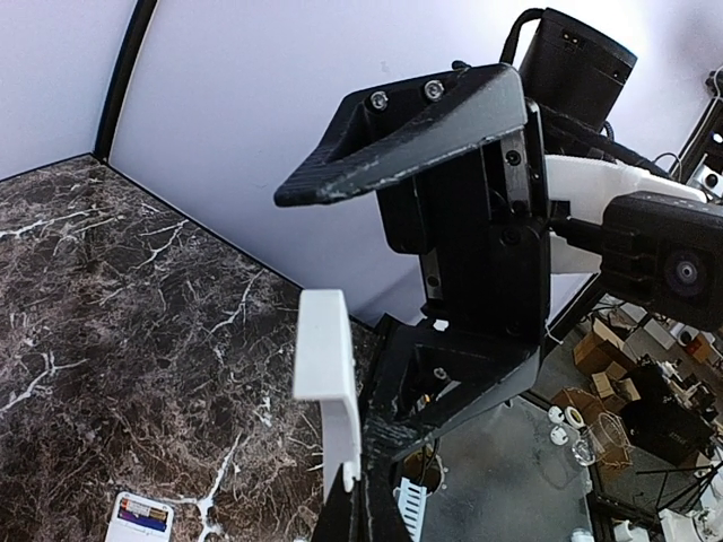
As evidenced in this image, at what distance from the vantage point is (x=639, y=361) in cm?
274.4

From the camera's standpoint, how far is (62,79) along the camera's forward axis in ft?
1.69

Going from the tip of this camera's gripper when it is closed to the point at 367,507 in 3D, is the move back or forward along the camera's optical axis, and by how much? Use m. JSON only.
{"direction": "back", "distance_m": 0.023}

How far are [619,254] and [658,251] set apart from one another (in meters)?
0.02

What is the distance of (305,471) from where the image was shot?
400 millimetres

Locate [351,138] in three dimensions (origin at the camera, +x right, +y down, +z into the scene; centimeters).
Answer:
(0.0, -4.2, 11.6)

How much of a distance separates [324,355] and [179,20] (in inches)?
31.29

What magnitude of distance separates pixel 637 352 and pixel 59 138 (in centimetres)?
407.4

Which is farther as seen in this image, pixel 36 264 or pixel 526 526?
pixel 526 526

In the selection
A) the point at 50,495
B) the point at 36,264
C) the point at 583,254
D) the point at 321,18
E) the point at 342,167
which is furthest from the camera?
the point at 321,18

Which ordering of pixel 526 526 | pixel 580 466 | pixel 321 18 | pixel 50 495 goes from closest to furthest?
pixel 50 495 → pixel 526 526 → pixel 321 18 → pixel 580 466

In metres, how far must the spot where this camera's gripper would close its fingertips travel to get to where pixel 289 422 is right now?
0.38

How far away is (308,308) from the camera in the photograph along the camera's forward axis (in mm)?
88

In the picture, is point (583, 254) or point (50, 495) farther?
point (50, 495)

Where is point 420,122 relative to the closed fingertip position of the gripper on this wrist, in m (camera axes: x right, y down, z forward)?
(0.015, -0.093, 0.001)

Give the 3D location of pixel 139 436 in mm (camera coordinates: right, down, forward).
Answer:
(-218, 167, 332)

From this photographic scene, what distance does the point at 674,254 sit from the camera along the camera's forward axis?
0.09 m

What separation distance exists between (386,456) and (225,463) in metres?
0.32

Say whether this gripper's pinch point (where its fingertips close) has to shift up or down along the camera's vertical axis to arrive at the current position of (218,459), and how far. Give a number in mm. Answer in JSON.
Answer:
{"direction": "down", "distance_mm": 143}

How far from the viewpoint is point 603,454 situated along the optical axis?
2.094 feet

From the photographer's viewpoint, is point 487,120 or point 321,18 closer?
point 487,120

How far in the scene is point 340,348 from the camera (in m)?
0.08

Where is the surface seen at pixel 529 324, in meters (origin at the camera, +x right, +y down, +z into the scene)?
(0.072, 0.021, 0.145)

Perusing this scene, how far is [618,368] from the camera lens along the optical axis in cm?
279.3

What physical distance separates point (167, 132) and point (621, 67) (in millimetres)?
772

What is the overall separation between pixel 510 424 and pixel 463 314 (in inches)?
23.89

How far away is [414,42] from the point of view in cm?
53.1
